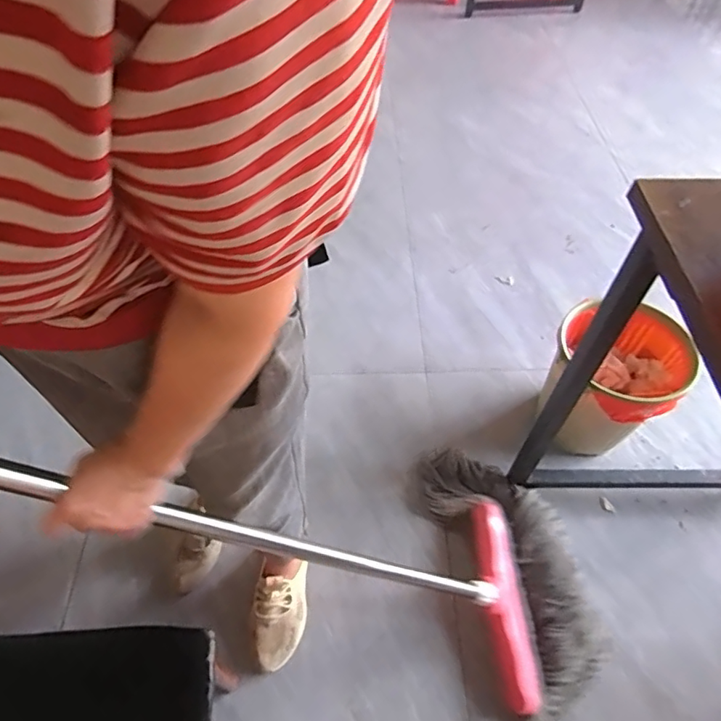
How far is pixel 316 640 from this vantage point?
38.08 inches

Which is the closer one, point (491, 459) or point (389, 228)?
point (491, 459)

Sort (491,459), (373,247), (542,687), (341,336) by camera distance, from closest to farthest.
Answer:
(542,687)
(491,459)
(341,336)
(373,247)

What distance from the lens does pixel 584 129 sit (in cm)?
203.3

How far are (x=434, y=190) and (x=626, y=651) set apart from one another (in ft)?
4.53

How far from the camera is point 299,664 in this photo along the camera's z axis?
94.7 centimetres

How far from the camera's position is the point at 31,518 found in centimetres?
114.6

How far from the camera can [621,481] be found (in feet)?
3.70

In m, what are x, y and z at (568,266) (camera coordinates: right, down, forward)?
(0.611, -0.276, 1.556)

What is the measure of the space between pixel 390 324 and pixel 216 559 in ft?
2.51

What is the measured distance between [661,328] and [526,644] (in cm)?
66.7

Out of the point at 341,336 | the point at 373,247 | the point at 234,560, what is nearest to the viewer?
the point at 234,560

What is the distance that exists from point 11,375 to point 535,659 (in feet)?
4.91

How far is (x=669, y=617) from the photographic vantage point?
39.79 inches

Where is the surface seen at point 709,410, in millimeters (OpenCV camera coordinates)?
(816, 117, 1249)

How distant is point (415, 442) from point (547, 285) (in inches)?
25.68

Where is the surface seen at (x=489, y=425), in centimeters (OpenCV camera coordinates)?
(30.2, 15.2, 123.9)

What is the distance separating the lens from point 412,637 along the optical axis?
994 mm

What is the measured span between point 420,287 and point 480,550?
76.1 cm

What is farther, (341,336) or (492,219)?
(492,219)

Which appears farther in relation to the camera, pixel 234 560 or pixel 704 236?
pixel 234 560

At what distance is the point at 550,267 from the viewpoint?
5.109 ft

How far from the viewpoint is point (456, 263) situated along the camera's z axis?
1588mm
